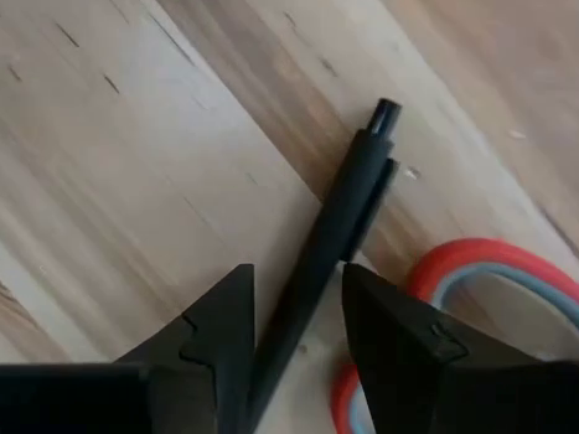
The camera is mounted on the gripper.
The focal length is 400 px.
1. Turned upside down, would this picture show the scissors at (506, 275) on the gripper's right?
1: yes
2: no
2
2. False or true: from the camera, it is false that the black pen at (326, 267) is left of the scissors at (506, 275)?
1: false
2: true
1
